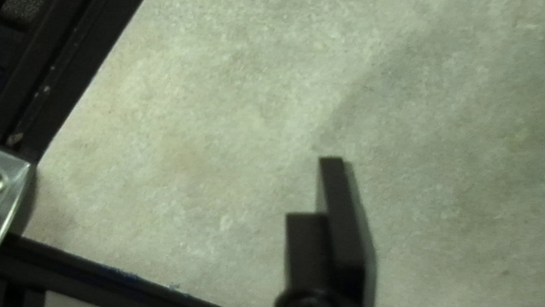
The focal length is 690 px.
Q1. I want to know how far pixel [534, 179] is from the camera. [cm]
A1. 26.1 centimeters

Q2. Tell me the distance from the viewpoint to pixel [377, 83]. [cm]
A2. 22.3 centimeters

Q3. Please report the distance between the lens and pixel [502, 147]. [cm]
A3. 24.9 centimeters

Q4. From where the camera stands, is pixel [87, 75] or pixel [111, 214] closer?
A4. pixel [87, 75]

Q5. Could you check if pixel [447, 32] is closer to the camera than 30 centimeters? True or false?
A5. true

